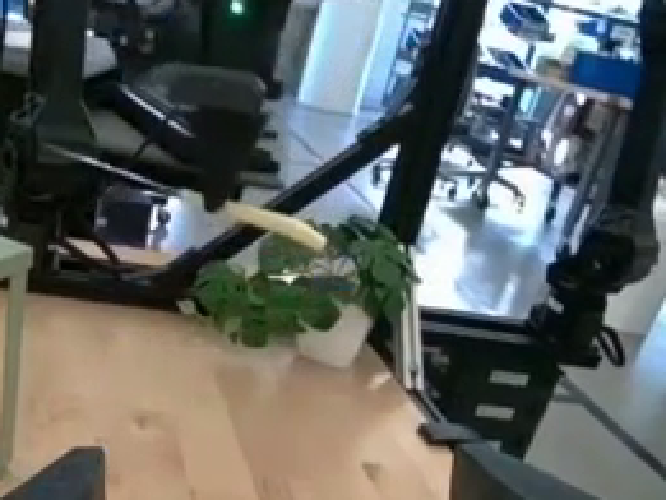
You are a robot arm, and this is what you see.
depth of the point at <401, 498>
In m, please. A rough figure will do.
It's 0.59 m away.
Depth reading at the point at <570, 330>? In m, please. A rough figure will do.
Its depth is about 0.96 m.
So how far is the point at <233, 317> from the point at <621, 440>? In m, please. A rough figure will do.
2.48 m or so.
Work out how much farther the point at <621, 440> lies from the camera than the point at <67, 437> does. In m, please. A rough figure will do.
Estimated 2.38 m.
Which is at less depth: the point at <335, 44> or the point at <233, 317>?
The point at <233, 317> is closer.
